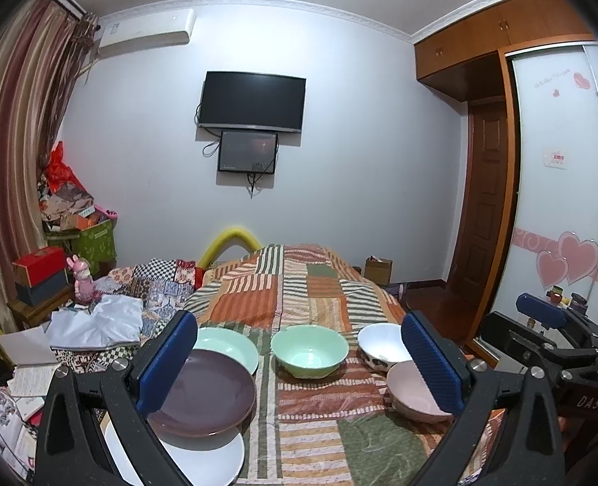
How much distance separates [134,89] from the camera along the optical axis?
4.231 feet

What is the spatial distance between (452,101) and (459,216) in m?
1.229

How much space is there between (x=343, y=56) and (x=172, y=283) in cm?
203.9

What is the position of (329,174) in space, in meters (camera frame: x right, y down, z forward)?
(0.230, -0.522, 1.801)

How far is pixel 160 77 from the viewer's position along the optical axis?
1.318 meters

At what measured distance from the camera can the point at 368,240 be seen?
2023mm

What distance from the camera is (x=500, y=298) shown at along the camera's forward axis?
1090 millimetres

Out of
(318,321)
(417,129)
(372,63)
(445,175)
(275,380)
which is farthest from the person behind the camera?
(445,175)

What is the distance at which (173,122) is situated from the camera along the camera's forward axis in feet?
4.760

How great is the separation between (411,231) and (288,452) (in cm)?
218.3

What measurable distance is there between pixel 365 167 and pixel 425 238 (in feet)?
3.104

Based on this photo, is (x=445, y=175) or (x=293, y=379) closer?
(x=293, y=379)

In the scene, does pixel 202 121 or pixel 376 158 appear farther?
pixel 376 158

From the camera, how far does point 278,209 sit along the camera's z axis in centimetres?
179.0

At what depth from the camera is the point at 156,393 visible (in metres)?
0.065

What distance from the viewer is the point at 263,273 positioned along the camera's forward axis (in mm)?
845

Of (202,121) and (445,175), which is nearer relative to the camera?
(202,121)

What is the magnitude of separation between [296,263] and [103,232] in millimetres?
1441

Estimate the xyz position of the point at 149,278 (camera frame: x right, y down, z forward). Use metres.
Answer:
(-0.713, 0.170, 1.004)

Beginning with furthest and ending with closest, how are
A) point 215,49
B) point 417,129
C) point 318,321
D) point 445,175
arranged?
point 445,175, point 417,129, point 215,49, point 318,321

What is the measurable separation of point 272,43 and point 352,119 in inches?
35.32

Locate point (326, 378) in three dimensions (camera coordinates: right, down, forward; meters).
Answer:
(0.050, 0.246, 0.395)

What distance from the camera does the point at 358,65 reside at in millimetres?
1602
